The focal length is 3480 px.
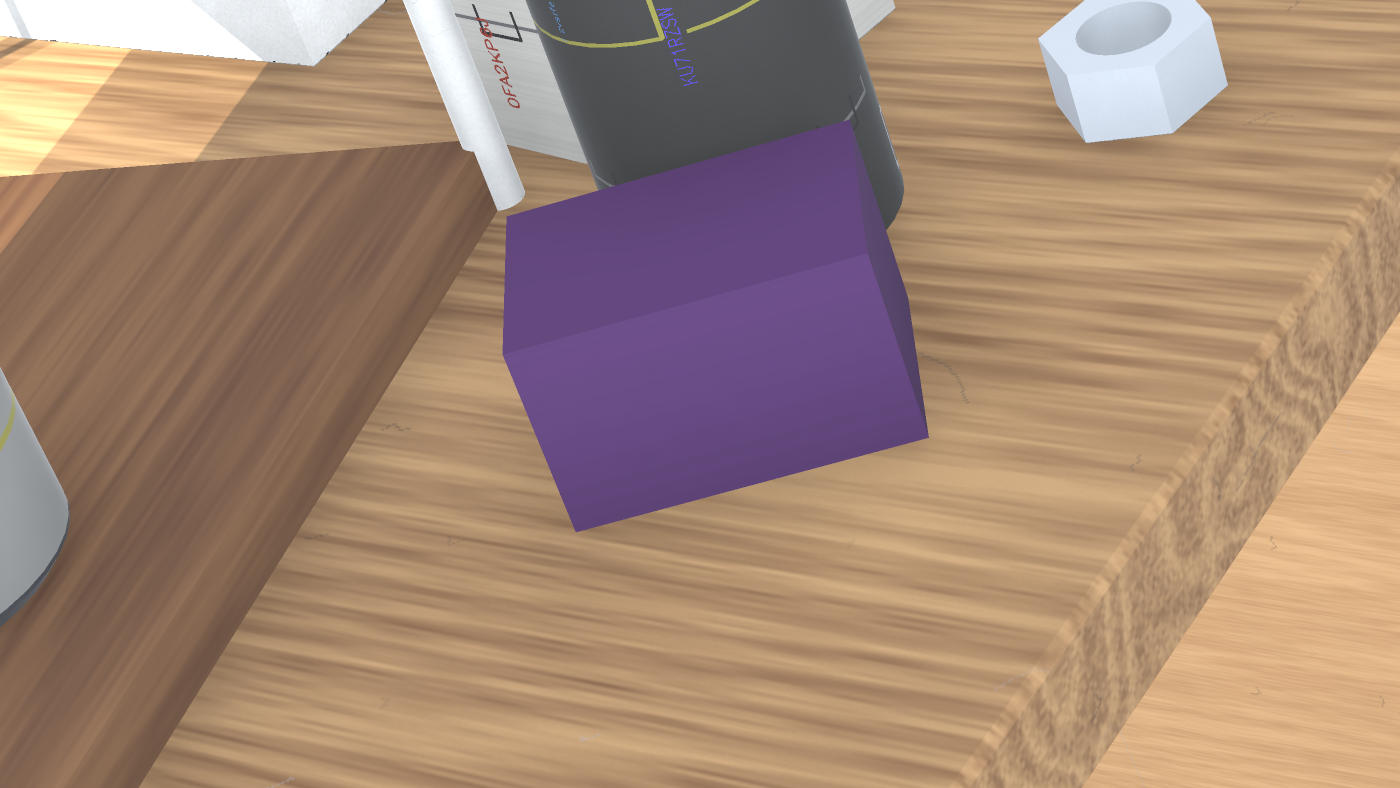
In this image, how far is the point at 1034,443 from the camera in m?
0.644

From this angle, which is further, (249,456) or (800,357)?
(249,456)

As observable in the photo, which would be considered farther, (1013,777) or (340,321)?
(340,321)

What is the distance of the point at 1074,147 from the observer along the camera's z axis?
72.2 centimetres

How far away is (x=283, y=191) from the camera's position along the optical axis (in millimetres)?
776

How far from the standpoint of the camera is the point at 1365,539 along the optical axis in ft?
4.157

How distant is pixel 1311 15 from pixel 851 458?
0.157 meters

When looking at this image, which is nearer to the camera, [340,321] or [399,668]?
[399,668]

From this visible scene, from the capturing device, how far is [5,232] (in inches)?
31.53

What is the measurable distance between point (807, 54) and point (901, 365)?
0.233 ft

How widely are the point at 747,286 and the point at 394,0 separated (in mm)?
266

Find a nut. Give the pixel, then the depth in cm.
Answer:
(1132, 66), 70.7 cm

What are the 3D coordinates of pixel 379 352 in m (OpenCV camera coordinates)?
(-0.067, -0.009, 0.725)

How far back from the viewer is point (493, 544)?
0.670 m

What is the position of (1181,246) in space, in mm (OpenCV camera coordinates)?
(94, -29, 681)

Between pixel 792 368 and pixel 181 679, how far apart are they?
0.129 meters

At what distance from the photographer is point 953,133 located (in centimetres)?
74.1

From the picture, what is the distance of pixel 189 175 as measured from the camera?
0.796 meters
